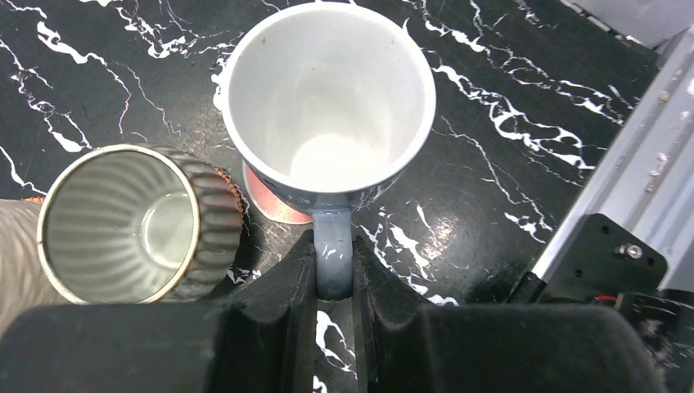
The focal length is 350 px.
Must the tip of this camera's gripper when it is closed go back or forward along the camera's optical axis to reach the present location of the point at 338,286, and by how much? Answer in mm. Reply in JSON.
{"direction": "back", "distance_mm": 24}

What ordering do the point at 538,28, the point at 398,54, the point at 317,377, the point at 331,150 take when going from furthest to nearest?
the point at 538,28 → the point at 317,377 → the point at 331,150 → the point at 398,54

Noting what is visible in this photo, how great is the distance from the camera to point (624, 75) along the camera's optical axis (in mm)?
291

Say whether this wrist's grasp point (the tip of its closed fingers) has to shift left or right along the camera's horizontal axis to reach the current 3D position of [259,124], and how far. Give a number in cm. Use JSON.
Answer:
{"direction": "left", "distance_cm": 2.8}

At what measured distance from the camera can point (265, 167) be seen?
106mm

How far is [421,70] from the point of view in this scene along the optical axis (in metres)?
0.116

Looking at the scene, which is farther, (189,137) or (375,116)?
(189,137)

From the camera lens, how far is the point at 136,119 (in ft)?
0.904

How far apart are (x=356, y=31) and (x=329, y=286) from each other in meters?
0.091

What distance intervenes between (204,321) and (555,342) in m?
0.032

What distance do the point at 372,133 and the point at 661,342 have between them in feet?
0.482

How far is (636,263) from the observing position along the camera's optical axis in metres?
0.262

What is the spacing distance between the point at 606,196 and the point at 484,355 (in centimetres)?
31.6

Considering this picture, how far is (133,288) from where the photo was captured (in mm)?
225

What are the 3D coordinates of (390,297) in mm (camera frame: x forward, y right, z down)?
(82, 12, 23)

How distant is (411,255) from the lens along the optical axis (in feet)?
0.872

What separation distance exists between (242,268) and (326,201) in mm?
169

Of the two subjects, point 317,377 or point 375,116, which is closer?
point 375,116

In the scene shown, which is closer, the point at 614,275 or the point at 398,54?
the point at 398,54

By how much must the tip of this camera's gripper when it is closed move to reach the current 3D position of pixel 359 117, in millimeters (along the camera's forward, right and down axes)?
(7, 11, -54)

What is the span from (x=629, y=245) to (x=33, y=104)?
0.472 m

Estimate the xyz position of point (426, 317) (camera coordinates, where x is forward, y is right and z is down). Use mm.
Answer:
(34, 8, 11)

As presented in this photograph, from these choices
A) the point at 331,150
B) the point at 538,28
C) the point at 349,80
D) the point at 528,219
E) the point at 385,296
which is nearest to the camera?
the point at 385,296

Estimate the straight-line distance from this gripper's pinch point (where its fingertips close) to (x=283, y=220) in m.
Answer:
0.124

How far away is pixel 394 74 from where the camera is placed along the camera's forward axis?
129 millimetres

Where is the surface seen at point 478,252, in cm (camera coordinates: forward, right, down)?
(26.7, 10.4, 4.0)

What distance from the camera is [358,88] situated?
14.6 cm
